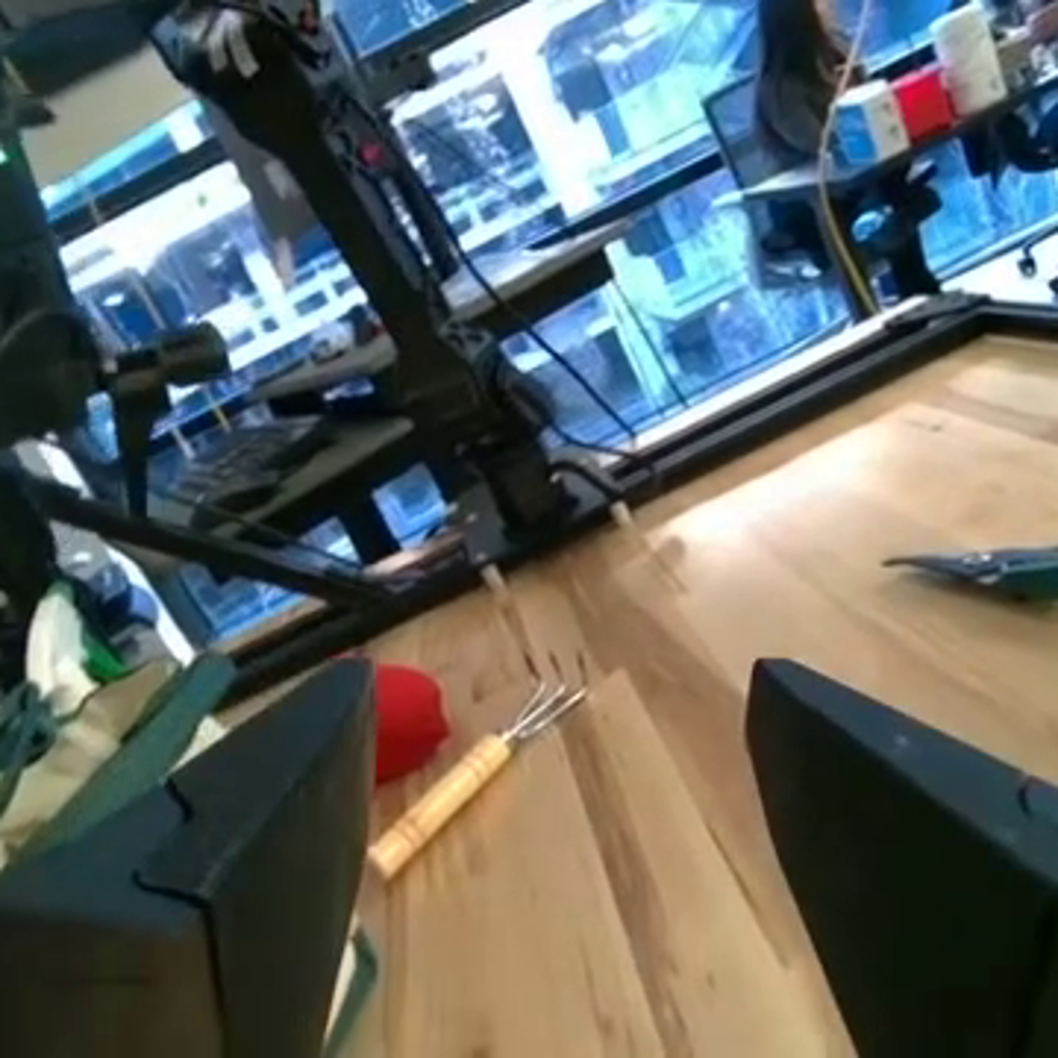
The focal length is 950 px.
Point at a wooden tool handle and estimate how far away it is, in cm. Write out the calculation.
Position in the image: (421, 821)
Endpoints: (376, 866), (501, 741)
Span in the image = √((501 − 376)² + (866 − 741)²) = 177 px
True span ≈ 8.8 cm
Depth = focal length × true span ÷ span in the image = 950 × 8.8 ÷ 177 = 47.2 cm
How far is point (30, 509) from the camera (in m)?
0.694
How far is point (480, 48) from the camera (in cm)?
333.8
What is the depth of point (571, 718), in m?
0.497
